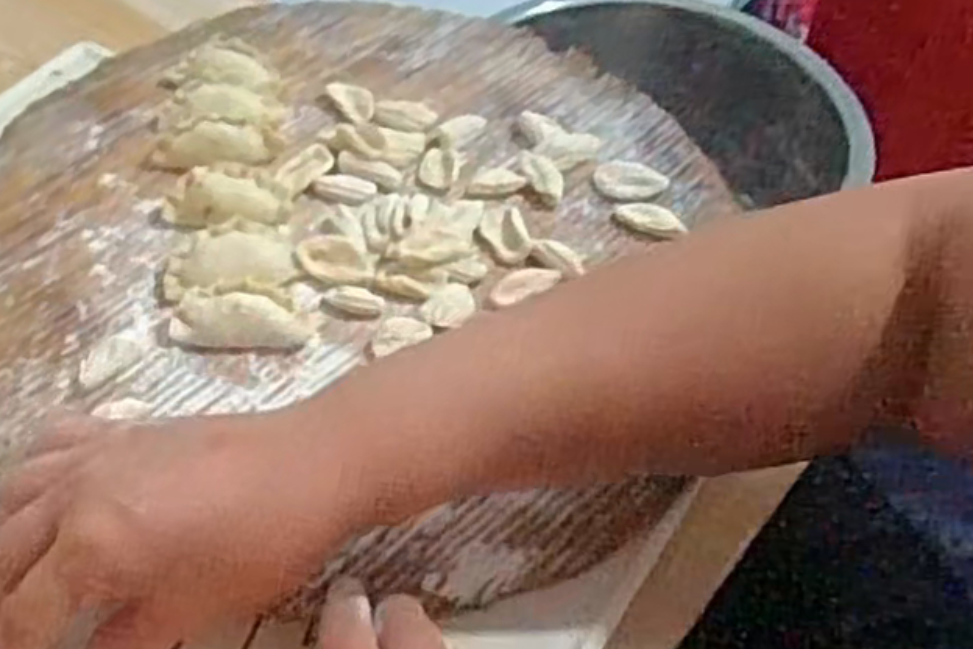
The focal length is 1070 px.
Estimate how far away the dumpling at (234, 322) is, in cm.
44.9
